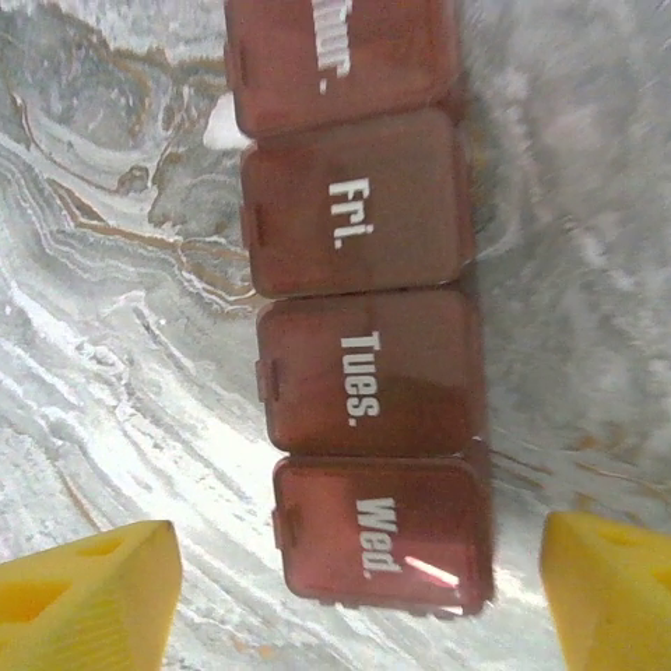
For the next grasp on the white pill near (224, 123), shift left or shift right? left
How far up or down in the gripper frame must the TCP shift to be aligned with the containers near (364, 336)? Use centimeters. up by 3.2 cm
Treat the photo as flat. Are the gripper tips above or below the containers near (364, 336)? below
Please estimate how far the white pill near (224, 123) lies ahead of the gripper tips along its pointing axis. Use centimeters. 6.3 cm
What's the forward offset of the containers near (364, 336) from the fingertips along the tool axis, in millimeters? 15 mm
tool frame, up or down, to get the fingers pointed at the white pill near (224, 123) up
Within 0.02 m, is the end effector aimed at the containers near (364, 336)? no
